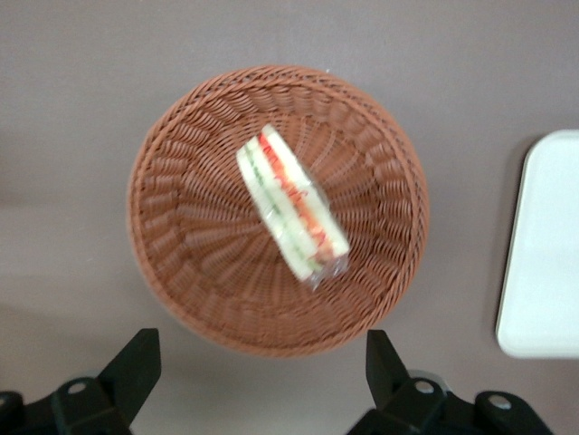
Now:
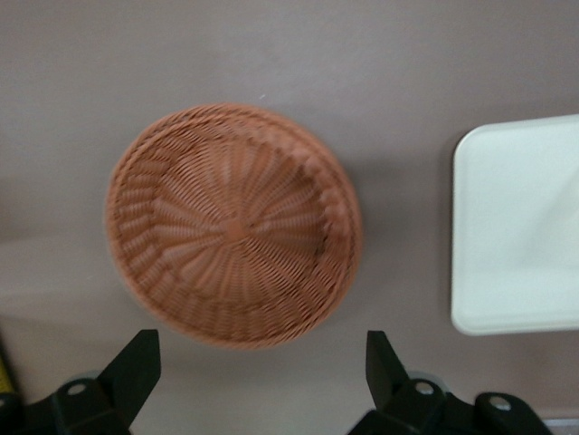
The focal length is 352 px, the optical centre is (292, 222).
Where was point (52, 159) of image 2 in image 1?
[65, 115]
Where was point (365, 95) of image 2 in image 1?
[440, 83]
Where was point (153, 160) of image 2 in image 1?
[195, 126]
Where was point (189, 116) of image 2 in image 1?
[254, 76]
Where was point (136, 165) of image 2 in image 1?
[176, 128]
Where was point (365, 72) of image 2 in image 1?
[444, 58]
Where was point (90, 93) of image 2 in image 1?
[125, 42]
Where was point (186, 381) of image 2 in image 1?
[189, 391]
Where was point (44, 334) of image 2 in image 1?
[23, 325]
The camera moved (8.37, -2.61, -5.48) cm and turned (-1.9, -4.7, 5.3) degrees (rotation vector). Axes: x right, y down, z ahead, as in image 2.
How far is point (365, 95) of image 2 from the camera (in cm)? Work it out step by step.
Same point in image 1: (440, 83)
Lens distortion: small
Corrected for the turn = (440, 83) rotated by (1.9, 4.7, -5.3) degrees = (463, 48)
Disparity in x = 463 - 365 = 98 px
Pixels from centre = 463 - 292 = 171 px
Depth = (focal length * move right - pixels from centre * move ahead) / disparity = (352 * 8.37 - 171 * (-5.48)) / 98 = (2946.24 - (-937.08)) / 98 = 3883.32 / 98 = 39.6 cm
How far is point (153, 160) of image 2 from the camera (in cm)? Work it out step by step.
Same point in image 1: (195, 126)
Lens distortion: small
Corrected for the turn = (195, 126) rotated by (1.9, 4.7, -5.3) degrees = (216, 123)
Disparity in x = 216 - 153 = 63 px
Pixels from centre = 216 - 292 = -76 px
Depth = (focal length * move right - pixels from centre * move ahead) / disparity = (352 * 8.37 - (-76) * (-5.48)) / 63 = (2946.24 - 416.48) / 63 = 2529.76 / 63 = 40.2 cm
